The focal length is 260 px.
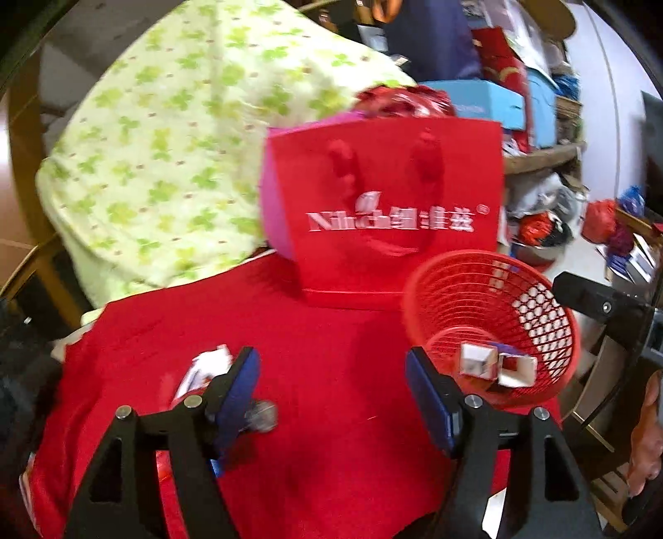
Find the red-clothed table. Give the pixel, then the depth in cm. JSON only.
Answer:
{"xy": [186, 324], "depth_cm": 56.6}

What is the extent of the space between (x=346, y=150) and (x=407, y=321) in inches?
9.27

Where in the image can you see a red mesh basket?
(456, 290)

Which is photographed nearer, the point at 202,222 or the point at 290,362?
the point at 290,362

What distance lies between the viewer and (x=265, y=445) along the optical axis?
0.972 ft

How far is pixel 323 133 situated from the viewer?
12.35 inches

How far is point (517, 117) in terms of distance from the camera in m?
0.421

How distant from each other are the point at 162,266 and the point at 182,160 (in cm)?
42.1

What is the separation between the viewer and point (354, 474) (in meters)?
0.247

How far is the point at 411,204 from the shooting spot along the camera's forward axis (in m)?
0.342

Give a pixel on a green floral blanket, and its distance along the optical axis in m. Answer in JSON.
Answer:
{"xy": [165, 145], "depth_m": 0.726}

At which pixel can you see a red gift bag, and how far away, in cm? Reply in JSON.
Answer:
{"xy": [385, 207], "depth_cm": 35.9}

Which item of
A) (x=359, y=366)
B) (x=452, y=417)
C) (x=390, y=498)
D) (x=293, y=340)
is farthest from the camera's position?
(x=293, y=340)

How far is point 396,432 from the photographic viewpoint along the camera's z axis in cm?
28.3

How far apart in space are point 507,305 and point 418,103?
15.16 inches

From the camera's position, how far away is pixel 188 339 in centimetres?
51.7

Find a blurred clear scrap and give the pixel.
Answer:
(260, 414)

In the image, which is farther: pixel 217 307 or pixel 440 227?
pixel 217 307

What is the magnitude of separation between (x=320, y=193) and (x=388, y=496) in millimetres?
429

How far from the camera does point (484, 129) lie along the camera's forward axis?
242 mm

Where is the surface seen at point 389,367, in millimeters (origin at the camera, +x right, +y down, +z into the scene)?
(89, 127, 369)

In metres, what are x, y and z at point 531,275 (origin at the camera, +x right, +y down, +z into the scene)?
(0.289, -0.013, 0.283)
